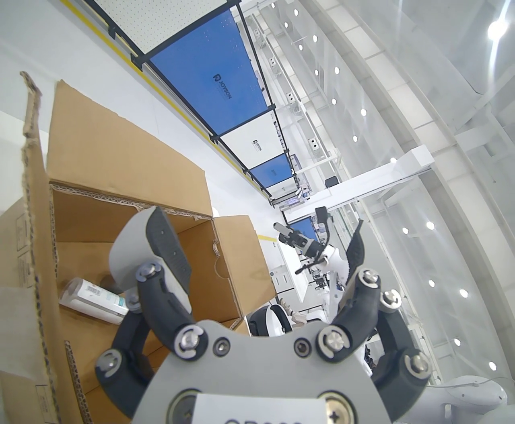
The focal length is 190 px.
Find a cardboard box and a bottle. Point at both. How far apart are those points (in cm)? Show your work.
Cardboard box: at (108, 170), depth ≈ 22.4 cm
Bottle: at (81, 295), depth ≈ 24.7 cm
Offset in the image plane ≈ 17.6 cm
Depth offset = 24.7 − 22.4 = 2.3 cm
Straight-line distance = √(offset in the image plane² + depth offset²) = √(17.6² + 2.3²) = 17.7 cm
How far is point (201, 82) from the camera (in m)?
2.247
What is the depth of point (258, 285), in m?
0.462
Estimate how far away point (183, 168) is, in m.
0.383
